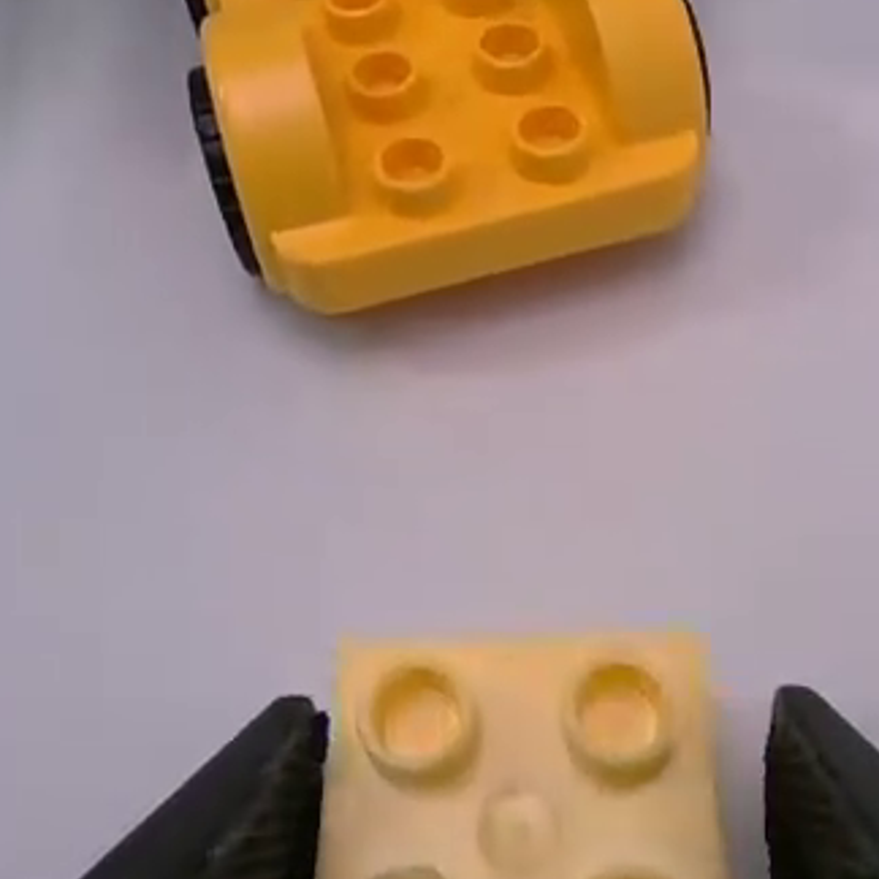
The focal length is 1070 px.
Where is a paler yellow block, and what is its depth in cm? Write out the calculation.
Location: (522, 836)
Opposite edges: (324, 817), (717, 817)
Apparent size = 717 - 324 = 393 px
Physical size ≈ 3.2 cm
Depth = focal length * physical size / apparent size = 1070 * 3.2 / 393 = 8.7 cm
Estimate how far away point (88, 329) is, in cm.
14.2
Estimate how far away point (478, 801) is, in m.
0.09
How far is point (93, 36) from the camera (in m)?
0.18
